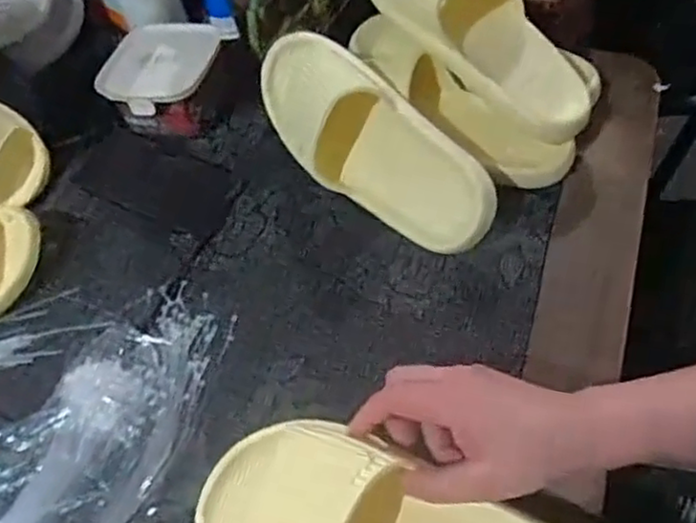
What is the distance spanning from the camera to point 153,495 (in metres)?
0.51

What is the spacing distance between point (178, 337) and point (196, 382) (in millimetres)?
41

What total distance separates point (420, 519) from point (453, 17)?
0.42 meters

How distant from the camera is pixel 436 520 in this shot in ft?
1.42

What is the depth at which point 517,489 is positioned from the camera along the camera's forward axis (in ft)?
1.37

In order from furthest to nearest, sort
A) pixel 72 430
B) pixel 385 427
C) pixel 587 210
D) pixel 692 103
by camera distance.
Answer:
pixel 692 103
pixel 587 210
pixel 72 430
pixel 385 427

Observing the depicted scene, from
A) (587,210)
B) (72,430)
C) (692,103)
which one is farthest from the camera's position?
(692,103)

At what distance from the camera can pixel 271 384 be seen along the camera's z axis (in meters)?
0.55

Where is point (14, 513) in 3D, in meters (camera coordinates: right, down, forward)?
(-0.227, 0.171, 0.520)

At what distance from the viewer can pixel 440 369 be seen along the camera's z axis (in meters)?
0.45

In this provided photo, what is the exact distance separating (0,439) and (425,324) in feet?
1.07

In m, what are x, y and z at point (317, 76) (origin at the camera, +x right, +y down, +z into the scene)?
(-0.027, -0.171, 0.622)

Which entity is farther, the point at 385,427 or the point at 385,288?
the point at 385,288

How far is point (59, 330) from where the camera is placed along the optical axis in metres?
0.60

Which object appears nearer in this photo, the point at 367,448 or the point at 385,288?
the point at 367,448

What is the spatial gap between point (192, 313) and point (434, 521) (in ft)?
0.86

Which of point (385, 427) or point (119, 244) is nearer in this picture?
point (385, 427)

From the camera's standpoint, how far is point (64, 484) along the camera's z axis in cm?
52.3

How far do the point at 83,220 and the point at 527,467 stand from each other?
464 mm

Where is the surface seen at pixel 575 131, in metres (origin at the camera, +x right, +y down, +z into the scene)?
(0.203, -0.116, 0.590)

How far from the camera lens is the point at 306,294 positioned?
58.5 cm

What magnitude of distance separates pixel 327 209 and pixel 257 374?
161mm

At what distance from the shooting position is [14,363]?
59.5 centimetres
